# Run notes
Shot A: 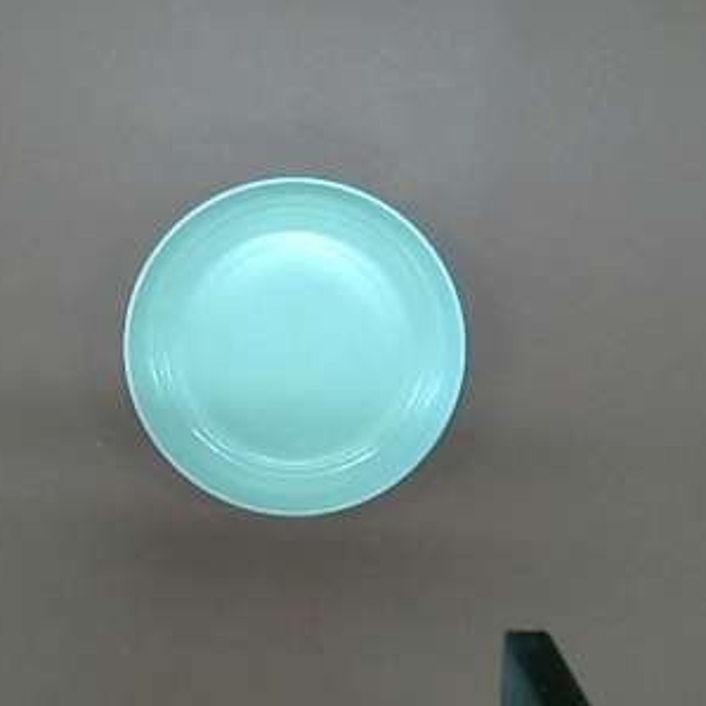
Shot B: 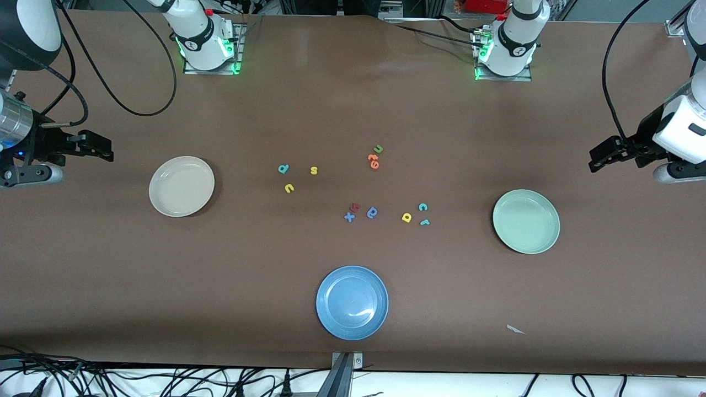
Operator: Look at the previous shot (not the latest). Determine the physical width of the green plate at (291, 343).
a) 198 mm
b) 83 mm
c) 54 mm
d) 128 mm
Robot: a)
